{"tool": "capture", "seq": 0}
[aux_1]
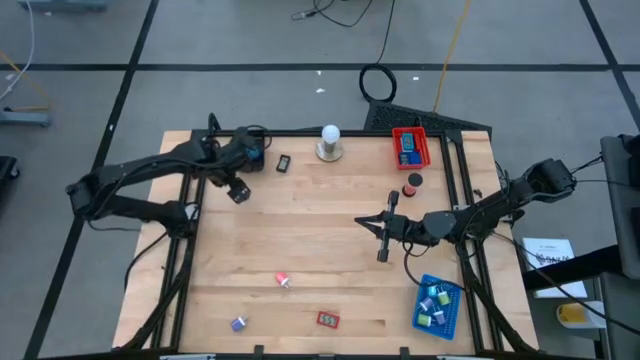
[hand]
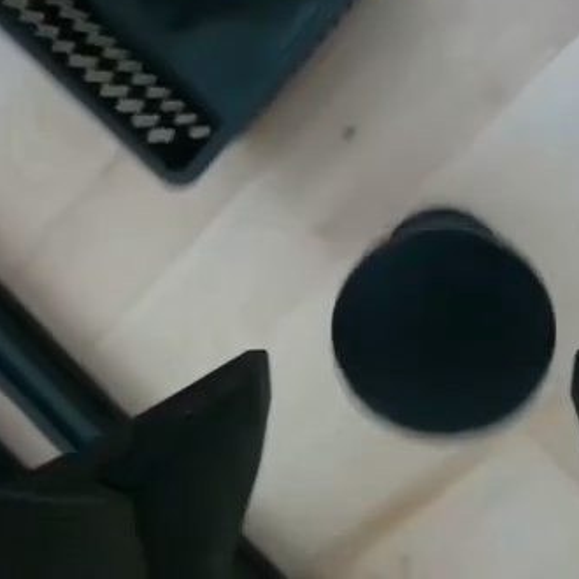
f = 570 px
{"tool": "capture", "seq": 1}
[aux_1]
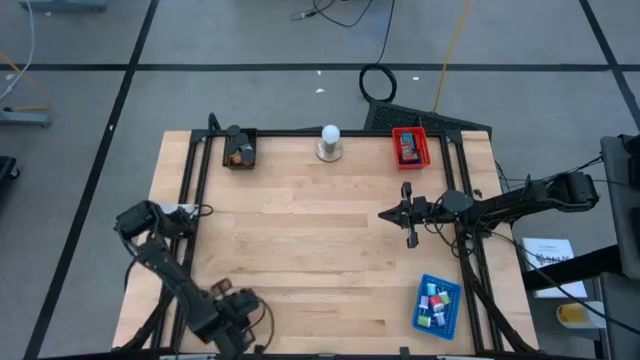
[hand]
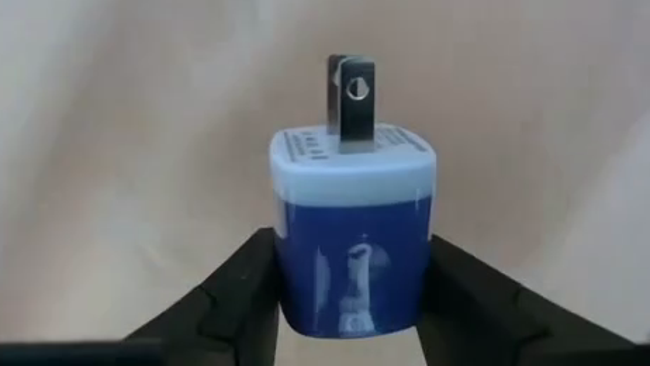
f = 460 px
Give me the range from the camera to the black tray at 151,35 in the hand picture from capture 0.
The z-distance from the camera to the black tray at 151,35 in the hand picture from capture 0 is 20.6 cm.

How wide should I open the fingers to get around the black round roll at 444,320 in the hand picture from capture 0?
The breadth of the black round roll at 444,320 in the hand picture from capture 0 is about 4.1 cm.

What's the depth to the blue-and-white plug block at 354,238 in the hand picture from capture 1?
The camera's distance to the blue-and-white plug block at 354,238 in the hand picture from capture 1 comes out to 8.0 cm.

